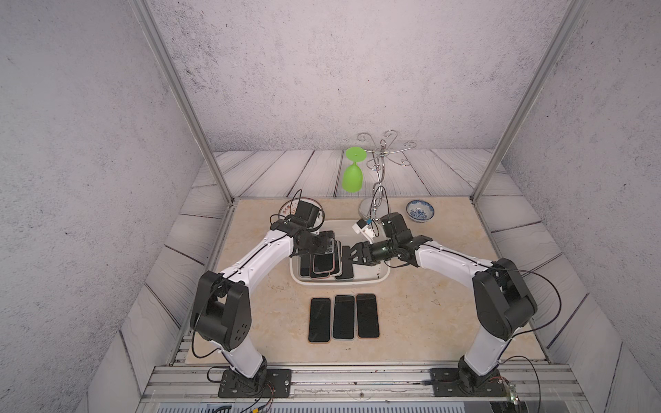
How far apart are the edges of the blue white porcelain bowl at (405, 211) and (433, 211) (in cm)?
12.2
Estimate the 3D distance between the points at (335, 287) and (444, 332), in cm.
38.7
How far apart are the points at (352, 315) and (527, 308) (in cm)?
51.5
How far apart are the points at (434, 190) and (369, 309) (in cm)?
67.8
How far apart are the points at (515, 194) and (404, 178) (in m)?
0.43
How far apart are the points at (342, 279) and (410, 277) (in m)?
0.25
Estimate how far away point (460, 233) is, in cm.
111.4
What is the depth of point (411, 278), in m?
0.97
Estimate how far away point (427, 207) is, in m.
1.14
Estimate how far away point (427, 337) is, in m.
0.83
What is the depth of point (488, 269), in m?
0.51
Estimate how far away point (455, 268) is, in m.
0.56
